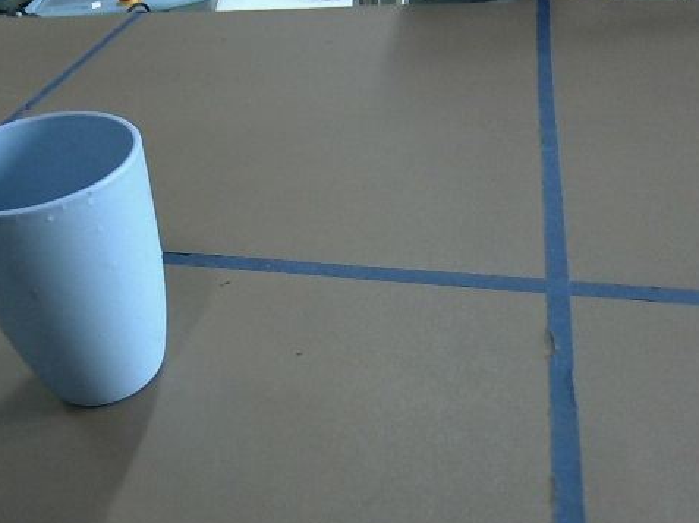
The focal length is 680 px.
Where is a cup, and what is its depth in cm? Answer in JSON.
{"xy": [90, 280], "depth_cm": 24.0}
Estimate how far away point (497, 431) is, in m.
0.258
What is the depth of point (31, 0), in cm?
114.8
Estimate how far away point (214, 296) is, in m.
0.340
